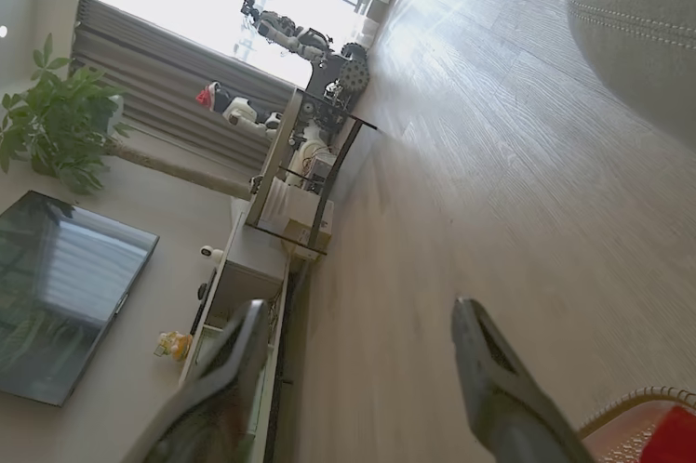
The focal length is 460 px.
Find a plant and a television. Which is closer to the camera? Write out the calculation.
Plant: pixel (56, 124), depth ≈ 297.4 cm
Television: pixel (9, 295), depth ≈ 210.5 cm
Comparison: 210.5 < 297.4
Answer: television
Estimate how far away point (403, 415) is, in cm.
106.1
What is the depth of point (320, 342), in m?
1.924
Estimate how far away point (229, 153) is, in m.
3.756
